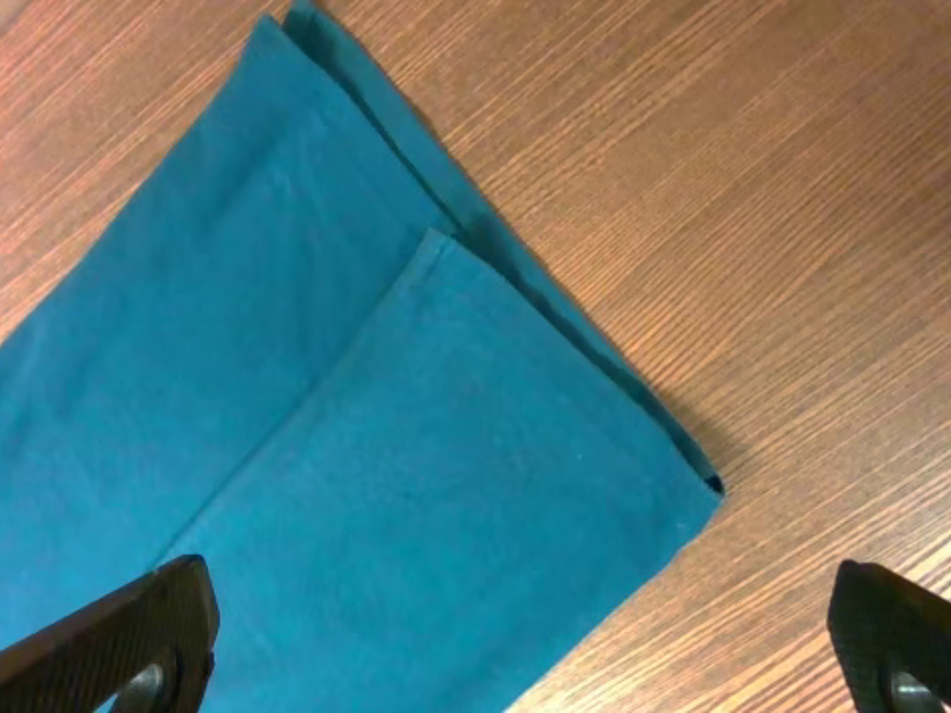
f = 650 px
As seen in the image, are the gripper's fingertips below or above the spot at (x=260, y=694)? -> Above
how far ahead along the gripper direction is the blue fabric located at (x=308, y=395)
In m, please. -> 0.207 m
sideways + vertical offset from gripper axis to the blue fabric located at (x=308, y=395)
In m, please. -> 0.114 m to the left, 0.079 m down
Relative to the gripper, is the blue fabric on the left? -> Yes
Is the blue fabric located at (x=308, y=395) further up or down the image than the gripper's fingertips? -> Up
